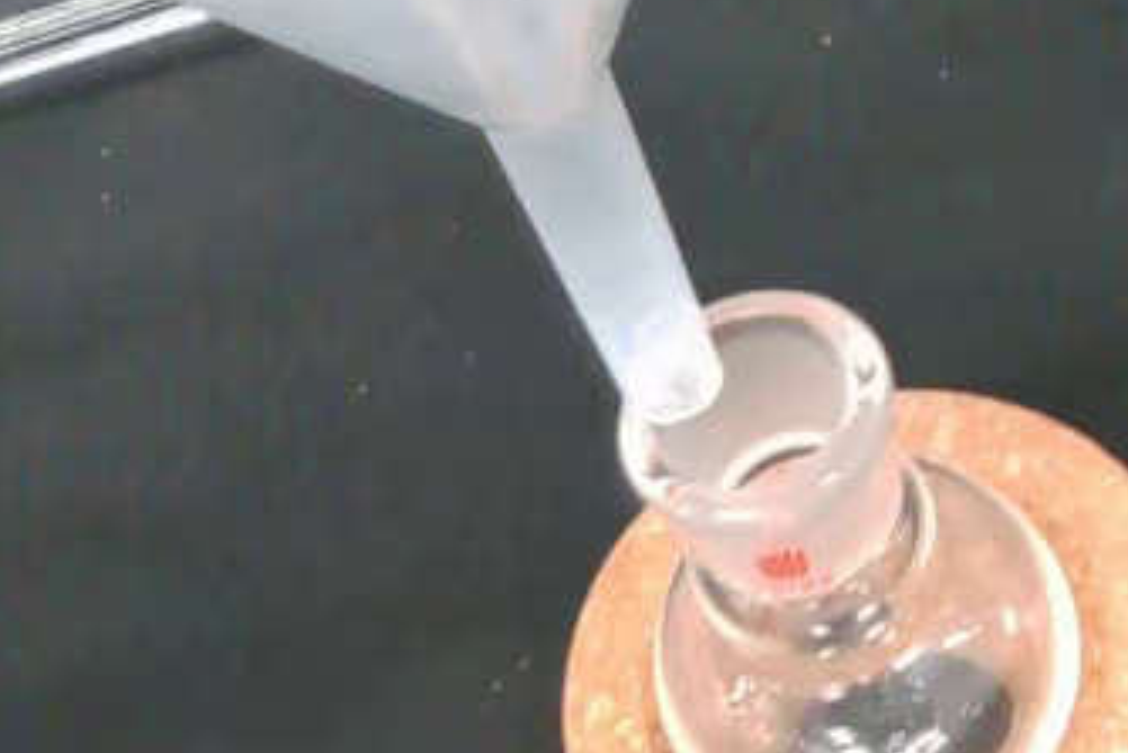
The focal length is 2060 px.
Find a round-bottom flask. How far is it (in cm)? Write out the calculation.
Location: (869, 646)
Edge pixels: (663, 721), (960, 477)
Apparent span = √((960 − 663)² + (721 − 477)²) = 384 px
Real span ≈ 4.5 cm
Distance from the camera = focal length × real span ÷ apparent span = 2060 × 4.5 ÷ 384 = 24.1 cm
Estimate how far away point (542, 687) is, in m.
0.298
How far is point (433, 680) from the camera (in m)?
0.305
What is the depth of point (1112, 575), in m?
0.241
